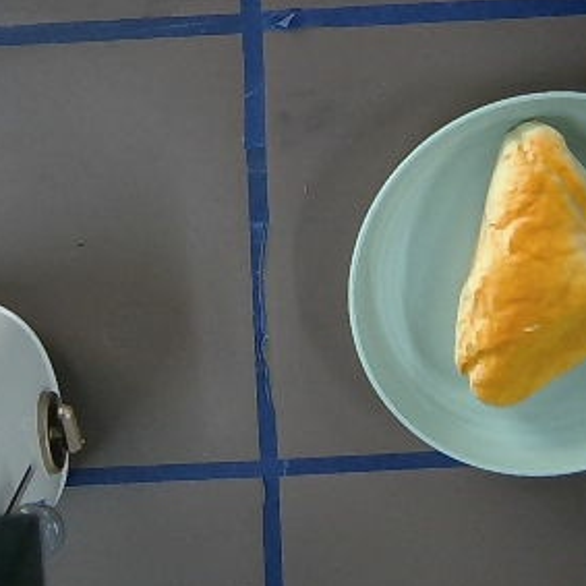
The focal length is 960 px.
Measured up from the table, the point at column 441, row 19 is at 0.000 meters.
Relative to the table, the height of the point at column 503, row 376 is 0.039 meters.
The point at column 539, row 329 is 0.048 meters above the table.
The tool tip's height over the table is 0.333 meters.
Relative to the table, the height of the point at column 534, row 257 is 0.049 meters.
